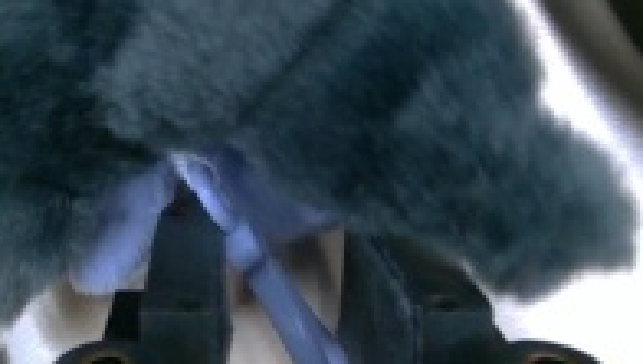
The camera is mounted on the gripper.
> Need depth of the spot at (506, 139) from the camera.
7.5 centimeters.
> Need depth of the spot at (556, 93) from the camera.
11.3 centimeters.
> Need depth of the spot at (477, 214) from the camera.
7.7 centimeters.
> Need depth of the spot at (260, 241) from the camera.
9.4 centimeters.
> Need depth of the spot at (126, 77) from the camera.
7.4 centimeters.
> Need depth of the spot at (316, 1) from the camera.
7.9 centimeters.
